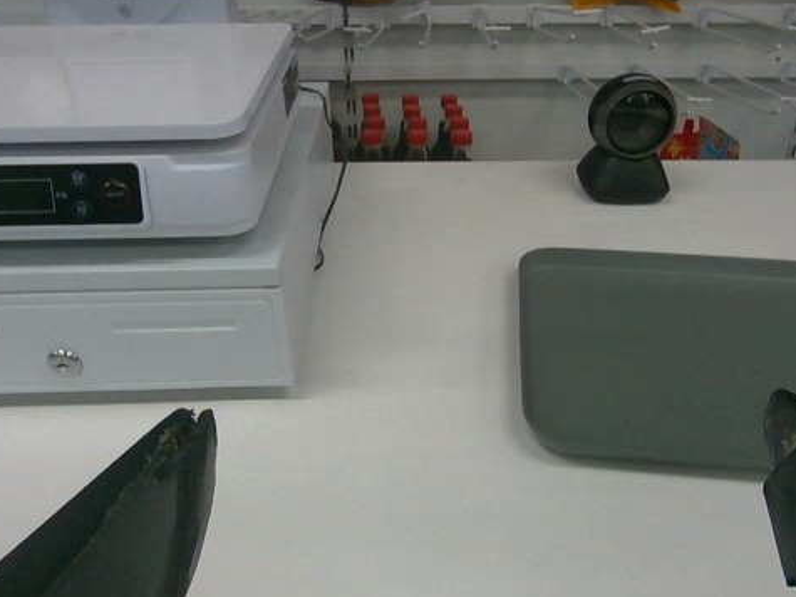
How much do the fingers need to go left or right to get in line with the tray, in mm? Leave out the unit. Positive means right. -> 170
